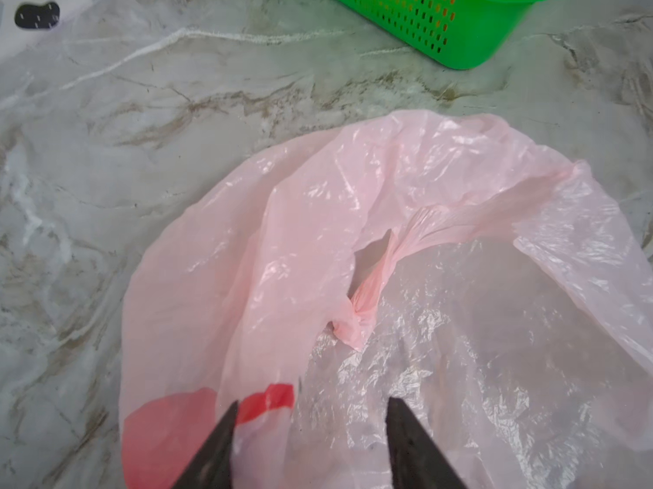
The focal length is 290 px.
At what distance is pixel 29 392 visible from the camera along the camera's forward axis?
22.2cm

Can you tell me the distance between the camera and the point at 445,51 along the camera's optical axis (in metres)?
0.283

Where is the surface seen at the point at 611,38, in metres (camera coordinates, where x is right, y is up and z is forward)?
(0.288, 0.194, 0.309)

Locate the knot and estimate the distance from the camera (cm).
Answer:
(353,323), 22.1 cm

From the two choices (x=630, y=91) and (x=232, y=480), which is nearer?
(x=232, y=480)

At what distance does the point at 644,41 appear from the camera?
30.6 cm

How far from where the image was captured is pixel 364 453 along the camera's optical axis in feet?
0.672

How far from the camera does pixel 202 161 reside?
0.918ft

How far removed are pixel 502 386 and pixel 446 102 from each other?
0.239 metres

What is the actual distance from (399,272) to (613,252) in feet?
0.426

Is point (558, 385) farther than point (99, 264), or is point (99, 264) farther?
point (99, 264)

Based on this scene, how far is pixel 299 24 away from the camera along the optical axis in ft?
1.076

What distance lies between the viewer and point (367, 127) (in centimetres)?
13.7

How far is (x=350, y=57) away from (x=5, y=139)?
362 mm

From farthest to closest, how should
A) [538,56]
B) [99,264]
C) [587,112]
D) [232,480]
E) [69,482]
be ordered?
[538,56]
[587,112]
[99,264]
[69,482]
[232,480]

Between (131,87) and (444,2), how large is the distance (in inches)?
12.16

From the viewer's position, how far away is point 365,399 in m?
0.215

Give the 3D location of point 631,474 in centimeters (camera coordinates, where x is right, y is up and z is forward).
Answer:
(20.6, -14.5, 19.7)
